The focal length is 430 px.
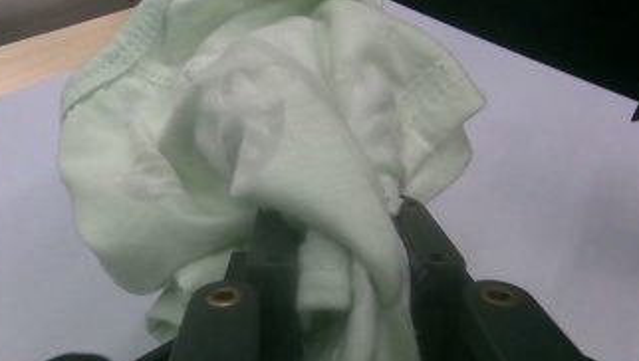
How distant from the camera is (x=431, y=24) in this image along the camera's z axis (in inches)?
18.82

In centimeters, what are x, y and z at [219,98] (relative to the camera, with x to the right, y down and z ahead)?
(-2.1, -1.7, 9.0)

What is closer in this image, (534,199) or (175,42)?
(175,42)

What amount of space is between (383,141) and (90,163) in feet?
0.217

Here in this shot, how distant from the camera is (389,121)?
99 mm

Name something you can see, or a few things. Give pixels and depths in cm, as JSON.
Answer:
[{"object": "cloth", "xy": [272, 153], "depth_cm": 8.2}]

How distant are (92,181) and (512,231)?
253 mm

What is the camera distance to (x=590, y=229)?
0.290 meters

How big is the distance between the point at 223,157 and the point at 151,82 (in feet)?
0.132

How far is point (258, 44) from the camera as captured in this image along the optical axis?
0.093 metres

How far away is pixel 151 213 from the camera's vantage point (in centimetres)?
9.2

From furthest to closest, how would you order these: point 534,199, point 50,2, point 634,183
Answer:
point 50,2 → point 634,183 → point 534,199

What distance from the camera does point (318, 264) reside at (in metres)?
0.080

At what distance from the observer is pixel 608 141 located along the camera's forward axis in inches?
14.57

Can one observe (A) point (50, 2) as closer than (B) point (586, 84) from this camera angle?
No

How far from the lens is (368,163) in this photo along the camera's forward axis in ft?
0.283

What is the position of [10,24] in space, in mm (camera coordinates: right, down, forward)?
(-942, -476, 1279)

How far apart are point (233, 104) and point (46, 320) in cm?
16.2
